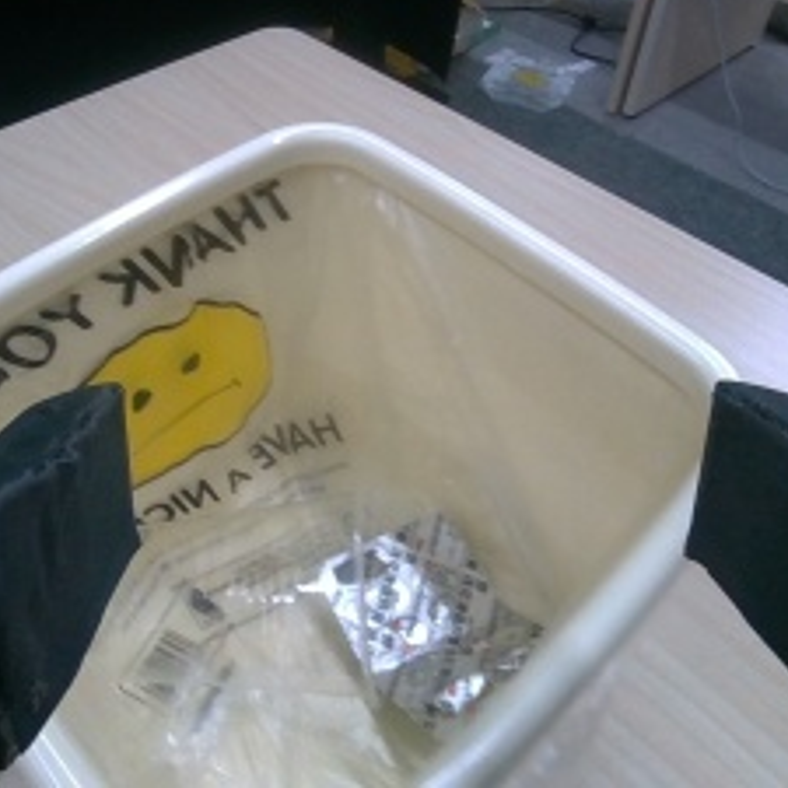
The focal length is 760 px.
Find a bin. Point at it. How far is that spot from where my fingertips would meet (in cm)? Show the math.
Where the fingertips would meet: pixel (402, 412), depth ≈ 11.2 cm
Bin: pixel (344, 330), depth ≈ 27.4 cm
Forward = object depth - fingertip depth = 27.4 - 11.2 = 16.2 cm
Right of the fingertips ≈ -0.8 cm
Down from the fingertips ≈ -2.0 cm
Distance = sqrt(forward^2 + right^2 + down^2) = sqrt(16.2^2 + (-0.8)^2 + (-2.0)^2) = 16.3 cm
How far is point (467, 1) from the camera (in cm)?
197.0
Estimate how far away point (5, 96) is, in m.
1.004
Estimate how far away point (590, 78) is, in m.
1.757
